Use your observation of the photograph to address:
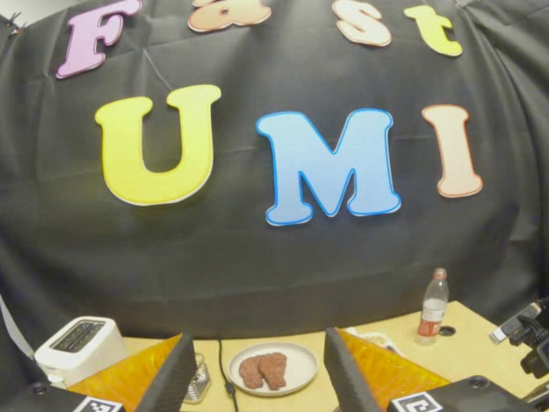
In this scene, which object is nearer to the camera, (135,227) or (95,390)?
(95,390)

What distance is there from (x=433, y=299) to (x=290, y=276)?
1.298 feet

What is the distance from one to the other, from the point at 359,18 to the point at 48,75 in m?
1.031

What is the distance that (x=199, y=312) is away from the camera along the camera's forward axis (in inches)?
28.70

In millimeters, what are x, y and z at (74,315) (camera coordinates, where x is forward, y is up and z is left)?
(672, -404, 640)

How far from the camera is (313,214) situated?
72.4 cm

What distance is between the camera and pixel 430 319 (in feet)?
1.928

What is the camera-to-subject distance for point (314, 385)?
0.521 metres

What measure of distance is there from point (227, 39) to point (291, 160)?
1.430 ft

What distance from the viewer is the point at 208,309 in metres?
0.731

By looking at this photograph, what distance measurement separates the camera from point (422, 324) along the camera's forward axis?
0.610 metres

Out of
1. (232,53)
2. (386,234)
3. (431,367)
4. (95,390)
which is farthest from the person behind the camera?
(386,234)

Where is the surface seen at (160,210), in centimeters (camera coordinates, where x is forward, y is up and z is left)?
(66.7, -1.2, 28.8)

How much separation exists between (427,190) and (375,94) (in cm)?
35.1

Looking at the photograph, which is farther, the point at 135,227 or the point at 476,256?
the point at 476,256

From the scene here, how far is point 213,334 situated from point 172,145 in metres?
0.623

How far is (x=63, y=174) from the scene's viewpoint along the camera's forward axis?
0.617 meters

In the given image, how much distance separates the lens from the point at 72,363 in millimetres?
359

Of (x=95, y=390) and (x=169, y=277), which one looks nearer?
(x=95, y=390)

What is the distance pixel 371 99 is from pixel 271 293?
678mm

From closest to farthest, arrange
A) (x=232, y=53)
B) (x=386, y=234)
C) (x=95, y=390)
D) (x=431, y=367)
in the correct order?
(x=95, y=390) → (x=431, y=367) → (x=232, y=53) → (x=386, y=234)

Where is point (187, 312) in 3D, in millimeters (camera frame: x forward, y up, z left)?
(725, -347, 245)

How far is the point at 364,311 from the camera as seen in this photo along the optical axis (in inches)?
30.72
